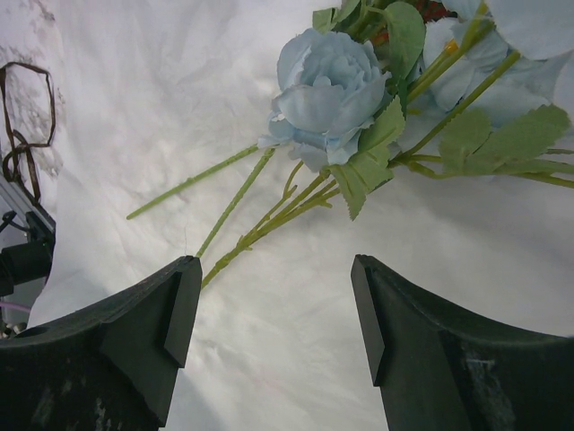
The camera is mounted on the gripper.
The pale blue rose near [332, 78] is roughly 42 mm across.
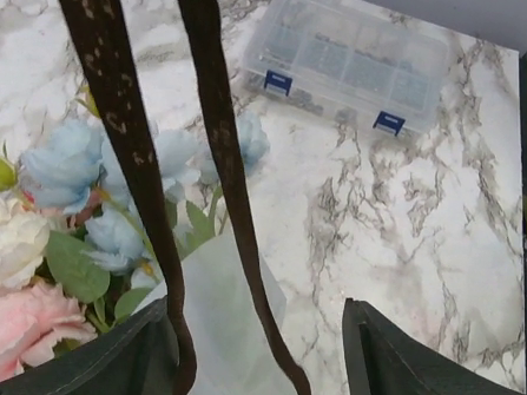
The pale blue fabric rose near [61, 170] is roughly 47 mm across.
